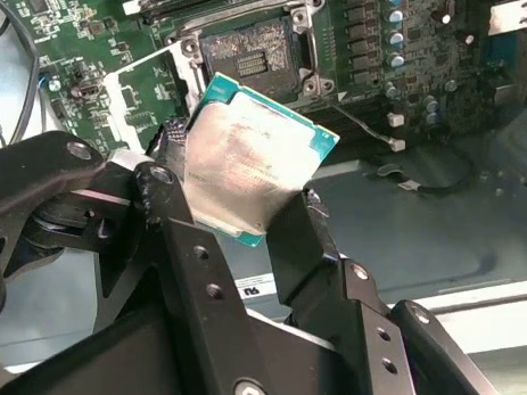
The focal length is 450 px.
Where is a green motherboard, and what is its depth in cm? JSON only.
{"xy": [356, 23], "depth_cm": 28.3}
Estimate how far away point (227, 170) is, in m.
0.14
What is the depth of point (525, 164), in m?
0.25
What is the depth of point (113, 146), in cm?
33.8
